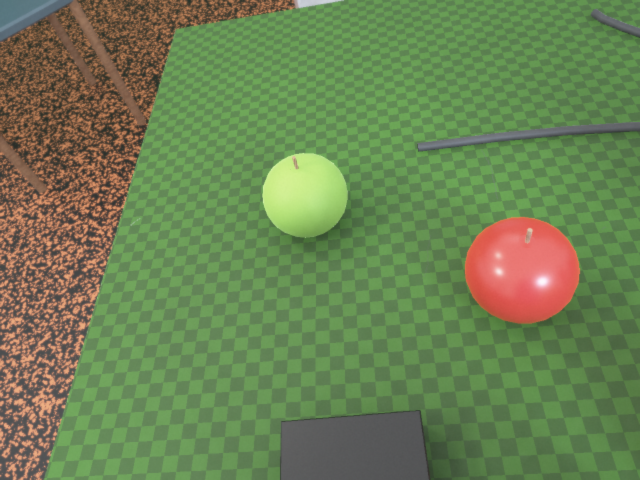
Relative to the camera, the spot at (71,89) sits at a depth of 1.93 m.
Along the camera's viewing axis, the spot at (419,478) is 0.25 m out.
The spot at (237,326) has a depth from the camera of 0.34 m.
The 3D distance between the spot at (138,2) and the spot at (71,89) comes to 0.59 m.
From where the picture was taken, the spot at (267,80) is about 0.50 m away.
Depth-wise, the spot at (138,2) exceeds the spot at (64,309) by 0.94 m.
